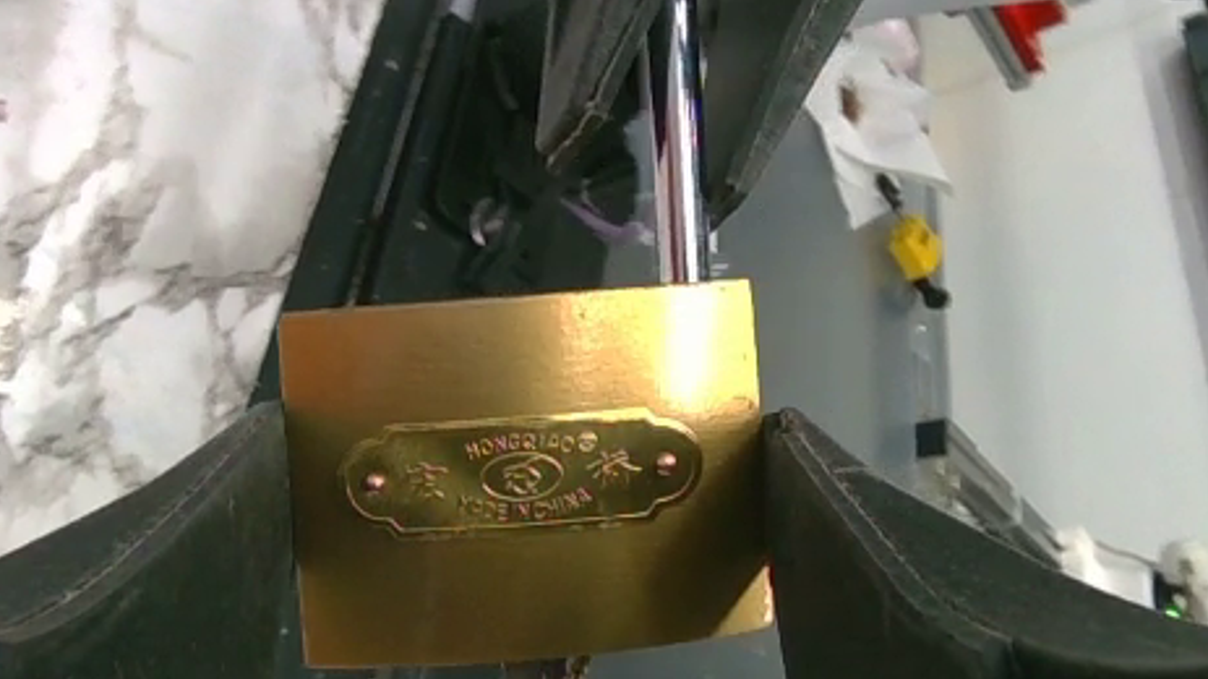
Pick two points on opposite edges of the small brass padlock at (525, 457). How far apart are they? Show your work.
Actual size ≈ 5.0 cm
Edges: (514, 299), (539, 656)
Apparent size = √((539 − 514)² + (656 − 299)²) = 358 px
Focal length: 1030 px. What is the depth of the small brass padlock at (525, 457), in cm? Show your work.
Depth = focal length × actual size / apparent size = 1030 × 5.0 / 358 = 14.4 cm
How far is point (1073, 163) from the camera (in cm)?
261.2
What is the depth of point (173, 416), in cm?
32.0
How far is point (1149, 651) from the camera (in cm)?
6.2
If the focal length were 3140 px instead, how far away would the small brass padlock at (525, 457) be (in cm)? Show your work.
Depth = focal length × actual size / apparent size = 3140 × 5.0 / 358 = 43.9 cm
